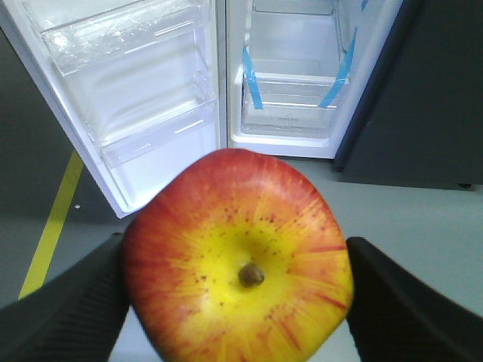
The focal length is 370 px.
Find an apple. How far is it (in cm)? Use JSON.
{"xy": [235, 256], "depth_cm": 9.4}
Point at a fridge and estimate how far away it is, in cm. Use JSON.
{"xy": [152, 84], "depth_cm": 80.0}
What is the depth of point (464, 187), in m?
1.276
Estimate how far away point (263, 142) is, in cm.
127.6
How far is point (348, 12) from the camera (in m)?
1.109
